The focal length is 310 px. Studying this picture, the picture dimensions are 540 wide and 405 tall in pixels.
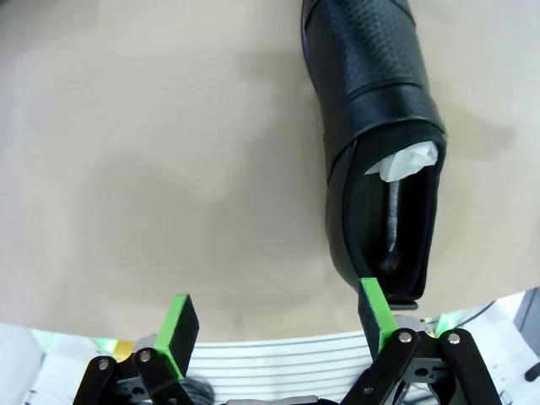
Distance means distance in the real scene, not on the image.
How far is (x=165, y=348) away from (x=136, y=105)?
18.9 cm

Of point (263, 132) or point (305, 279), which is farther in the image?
point (305, 279)

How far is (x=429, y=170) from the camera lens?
171 mm

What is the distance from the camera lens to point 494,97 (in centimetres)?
22.4

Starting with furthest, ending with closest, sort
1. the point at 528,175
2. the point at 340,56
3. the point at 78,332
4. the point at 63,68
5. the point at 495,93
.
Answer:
the point at 78,332 → the point at 528,175 → the point at 495,93 → the point at 63,68 → the point at 340,56

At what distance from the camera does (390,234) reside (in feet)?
0.69

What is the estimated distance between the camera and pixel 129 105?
0.707 ft

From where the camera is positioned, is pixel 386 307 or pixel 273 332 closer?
pixel 386 307

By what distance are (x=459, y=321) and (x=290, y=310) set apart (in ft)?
1.31

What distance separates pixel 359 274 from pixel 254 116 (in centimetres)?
13.7

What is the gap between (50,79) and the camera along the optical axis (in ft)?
0.66

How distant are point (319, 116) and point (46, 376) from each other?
582 millimetres

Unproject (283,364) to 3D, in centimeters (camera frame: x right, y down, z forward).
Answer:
(2.2, 29.0, 51.3)

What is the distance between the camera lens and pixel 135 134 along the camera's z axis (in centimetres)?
22.5

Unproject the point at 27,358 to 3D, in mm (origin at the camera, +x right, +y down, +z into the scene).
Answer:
(-457, 282, 387)

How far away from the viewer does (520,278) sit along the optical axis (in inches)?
12.17

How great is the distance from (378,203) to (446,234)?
0.13m

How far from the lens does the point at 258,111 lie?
225 millimetres

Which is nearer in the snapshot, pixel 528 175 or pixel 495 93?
pixel 495 93

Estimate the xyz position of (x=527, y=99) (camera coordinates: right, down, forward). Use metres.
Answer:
(0.266, -0.112, 0.223)

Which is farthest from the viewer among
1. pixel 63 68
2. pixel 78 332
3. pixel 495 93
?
pixel 78 332

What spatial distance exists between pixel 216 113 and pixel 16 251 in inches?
10.94

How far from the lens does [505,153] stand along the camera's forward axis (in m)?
0.24
